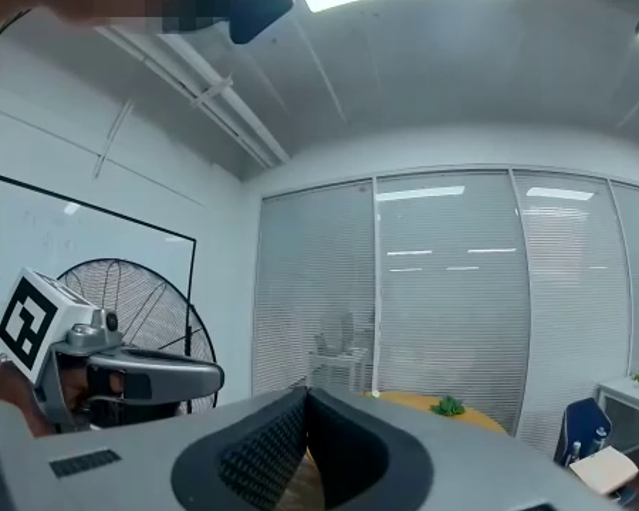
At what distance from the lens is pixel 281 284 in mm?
1989

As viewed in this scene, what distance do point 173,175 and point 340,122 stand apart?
1.855 metres

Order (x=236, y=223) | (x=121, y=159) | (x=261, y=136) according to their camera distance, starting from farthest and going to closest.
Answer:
(x=236, y=223) → (x=261, y=136) → (x=121, y=159)

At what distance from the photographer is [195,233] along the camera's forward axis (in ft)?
6.037

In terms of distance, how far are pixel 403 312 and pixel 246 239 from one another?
68.25 inches

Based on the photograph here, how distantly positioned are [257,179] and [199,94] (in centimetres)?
113.5

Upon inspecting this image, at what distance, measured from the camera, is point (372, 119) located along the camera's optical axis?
2185 mm

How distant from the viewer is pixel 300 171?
7.510 feet

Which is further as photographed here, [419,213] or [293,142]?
[293,142]

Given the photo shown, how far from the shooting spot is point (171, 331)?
1.278 m

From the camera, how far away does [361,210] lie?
1.928 m

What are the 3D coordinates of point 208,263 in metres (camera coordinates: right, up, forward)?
(-1.077, -0.060, 1.913)

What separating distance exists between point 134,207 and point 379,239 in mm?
2016

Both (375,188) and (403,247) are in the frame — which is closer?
(403,247)

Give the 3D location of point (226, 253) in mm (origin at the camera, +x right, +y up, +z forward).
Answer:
(-987, 36, 2155)

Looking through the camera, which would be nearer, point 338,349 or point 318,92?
point 338,349

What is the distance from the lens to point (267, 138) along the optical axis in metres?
2.051

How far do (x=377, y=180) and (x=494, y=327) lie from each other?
157.1cm

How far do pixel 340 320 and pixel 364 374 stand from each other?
47.9cm

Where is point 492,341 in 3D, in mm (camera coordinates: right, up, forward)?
(1291, -596, 1275)

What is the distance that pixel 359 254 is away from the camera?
1.818 meters

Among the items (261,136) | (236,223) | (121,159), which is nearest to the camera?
(121,159)

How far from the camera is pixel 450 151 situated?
1.796 metres
